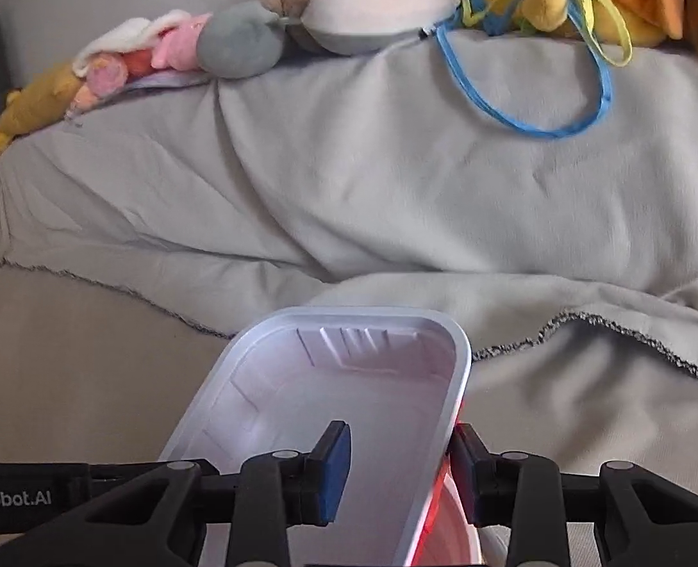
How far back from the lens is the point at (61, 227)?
96.8cm

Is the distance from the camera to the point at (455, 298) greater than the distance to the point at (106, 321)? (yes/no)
No

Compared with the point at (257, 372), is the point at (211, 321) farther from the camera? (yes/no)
Yes

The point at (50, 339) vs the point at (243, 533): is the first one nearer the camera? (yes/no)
No

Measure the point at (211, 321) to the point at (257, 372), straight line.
39.9cm

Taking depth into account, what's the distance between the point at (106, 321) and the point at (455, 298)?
48.5cm

